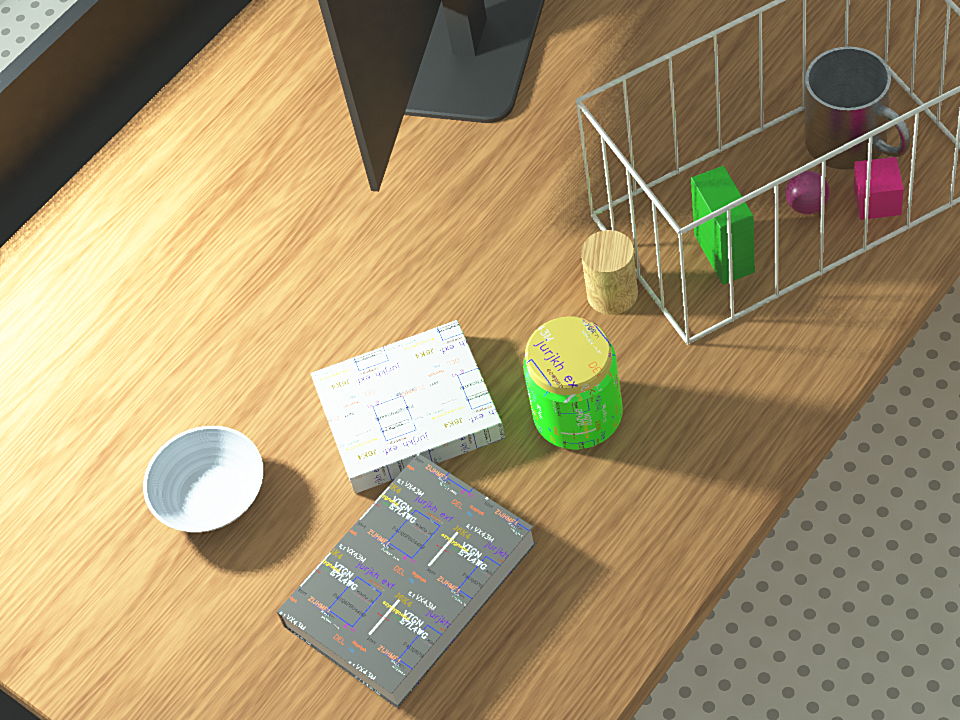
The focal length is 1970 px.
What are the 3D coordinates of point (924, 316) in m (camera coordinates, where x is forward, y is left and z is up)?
(1.877, -0.423, 0.041)

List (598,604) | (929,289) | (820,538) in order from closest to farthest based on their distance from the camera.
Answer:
(598,604), (929,289), (820,538)

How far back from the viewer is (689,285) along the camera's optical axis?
1.913 meters

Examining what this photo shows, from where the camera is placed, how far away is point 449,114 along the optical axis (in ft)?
6.766

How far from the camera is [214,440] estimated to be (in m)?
1.859

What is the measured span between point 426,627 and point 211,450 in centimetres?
29.6

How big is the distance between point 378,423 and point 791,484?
38.4cm

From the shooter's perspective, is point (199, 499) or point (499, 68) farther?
point (499, 68)

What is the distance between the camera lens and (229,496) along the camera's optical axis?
1.842m

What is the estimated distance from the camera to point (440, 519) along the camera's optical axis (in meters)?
1.768

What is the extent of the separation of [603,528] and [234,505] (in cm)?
34.5

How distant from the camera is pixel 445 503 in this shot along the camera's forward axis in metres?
1.776

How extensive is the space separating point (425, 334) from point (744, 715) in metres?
0.994

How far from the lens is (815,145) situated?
1961 millimetres

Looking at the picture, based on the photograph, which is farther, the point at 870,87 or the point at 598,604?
the point at 870,87

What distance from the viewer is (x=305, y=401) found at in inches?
74.63

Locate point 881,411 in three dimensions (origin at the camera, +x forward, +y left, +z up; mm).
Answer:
(2876, -586, -75)
